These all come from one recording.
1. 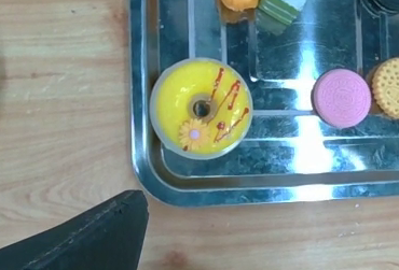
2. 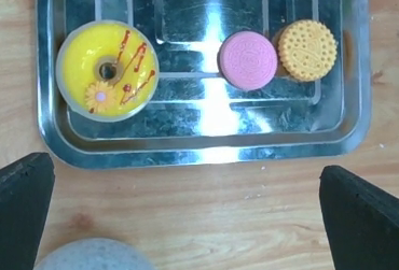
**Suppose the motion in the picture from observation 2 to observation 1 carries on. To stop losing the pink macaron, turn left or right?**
right

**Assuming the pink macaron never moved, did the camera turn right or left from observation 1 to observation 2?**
right

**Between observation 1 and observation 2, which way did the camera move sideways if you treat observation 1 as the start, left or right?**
right

